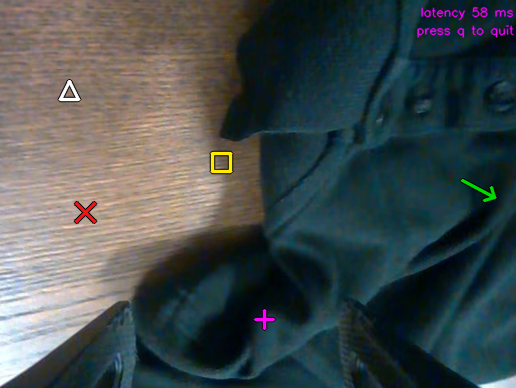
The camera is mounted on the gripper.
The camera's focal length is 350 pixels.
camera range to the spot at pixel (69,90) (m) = 0.12
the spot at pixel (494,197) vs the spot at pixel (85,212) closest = spot at pixel (85,212)
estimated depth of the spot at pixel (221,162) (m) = 0.14
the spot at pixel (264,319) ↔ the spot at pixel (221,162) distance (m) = 0.07
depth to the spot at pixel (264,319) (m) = 0.15
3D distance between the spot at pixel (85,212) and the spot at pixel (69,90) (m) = 0.05
